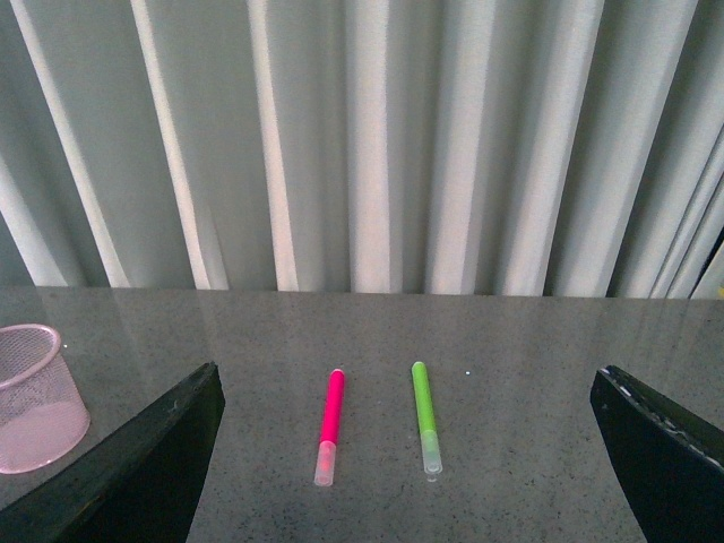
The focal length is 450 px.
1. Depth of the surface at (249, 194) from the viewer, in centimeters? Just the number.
62.7
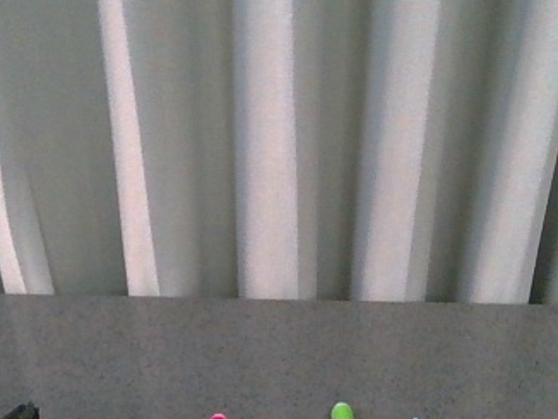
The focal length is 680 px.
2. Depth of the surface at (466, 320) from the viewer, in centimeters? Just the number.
62.3
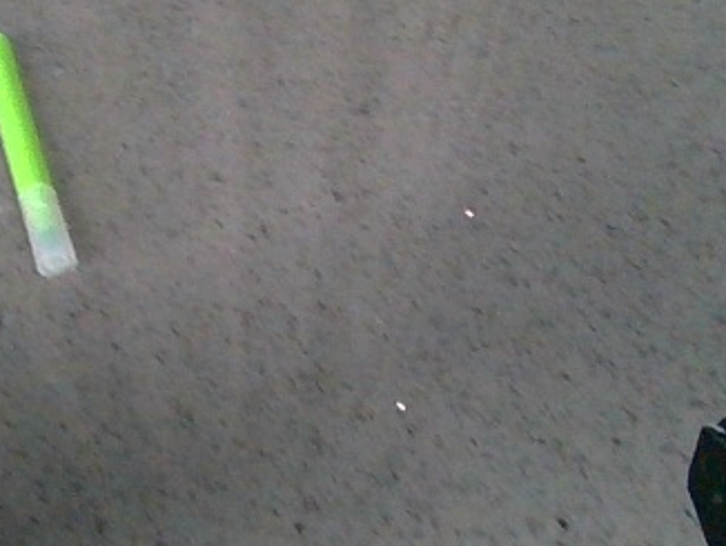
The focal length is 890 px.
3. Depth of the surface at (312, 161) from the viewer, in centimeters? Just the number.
37.5
